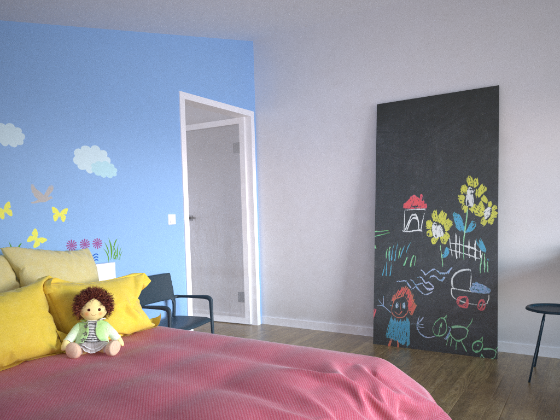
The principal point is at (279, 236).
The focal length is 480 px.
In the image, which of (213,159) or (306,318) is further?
(213,159)

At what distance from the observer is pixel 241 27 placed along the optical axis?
13.2ft

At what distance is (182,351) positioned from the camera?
228 centimetres

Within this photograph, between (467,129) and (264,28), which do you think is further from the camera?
(264,28)

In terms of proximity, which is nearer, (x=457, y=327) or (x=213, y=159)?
(x=457, y=327)

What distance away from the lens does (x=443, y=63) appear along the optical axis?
3834 mm

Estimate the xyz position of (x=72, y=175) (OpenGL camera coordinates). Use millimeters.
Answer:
(-1341, 393, -3130)

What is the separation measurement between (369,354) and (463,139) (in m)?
1.81

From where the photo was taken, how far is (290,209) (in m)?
4.67

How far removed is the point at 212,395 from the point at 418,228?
2.63 meters

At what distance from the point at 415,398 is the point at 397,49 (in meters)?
3.04

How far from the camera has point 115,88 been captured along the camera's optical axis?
3.41 meters

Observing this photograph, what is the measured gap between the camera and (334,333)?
4416mm

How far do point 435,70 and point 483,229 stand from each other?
1331mm

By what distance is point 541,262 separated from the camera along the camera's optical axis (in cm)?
354

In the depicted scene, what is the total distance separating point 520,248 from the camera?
361 centimetres

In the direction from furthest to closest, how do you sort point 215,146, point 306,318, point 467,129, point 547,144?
point 215,146 > point 306,318 > point 467,129 > point 547,144

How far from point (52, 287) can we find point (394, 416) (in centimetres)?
171

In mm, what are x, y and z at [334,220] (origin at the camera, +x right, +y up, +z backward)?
(497, 146, -4427)

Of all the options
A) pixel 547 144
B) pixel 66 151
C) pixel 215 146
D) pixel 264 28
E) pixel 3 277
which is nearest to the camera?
pixel 3 277

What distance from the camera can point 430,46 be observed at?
3886 mm

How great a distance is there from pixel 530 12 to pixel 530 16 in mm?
32

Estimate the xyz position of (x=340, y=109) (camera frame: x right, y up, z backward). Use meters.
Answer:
(0.55, 1.14, -4.33)
